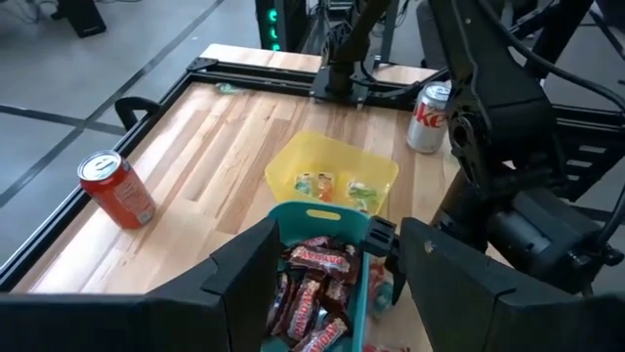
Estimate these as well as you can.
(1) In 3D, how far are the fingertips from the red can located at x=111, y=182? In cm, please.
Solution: 42.5
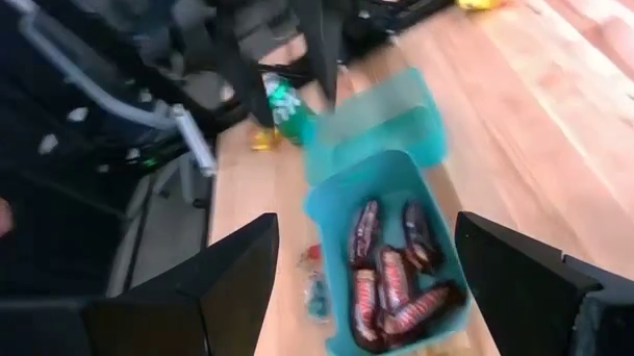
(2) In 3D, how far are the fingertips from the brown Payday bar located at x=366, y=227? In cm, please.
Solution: 30.9
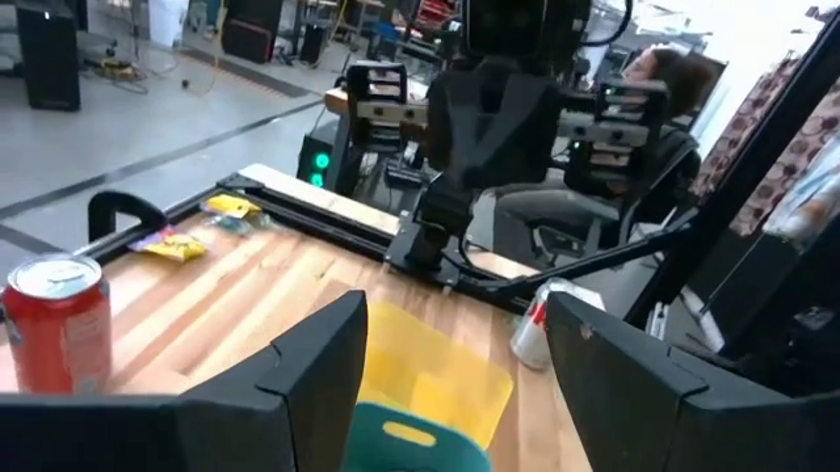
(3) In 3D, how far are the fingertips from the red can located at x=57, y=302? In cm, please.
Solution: 35.1
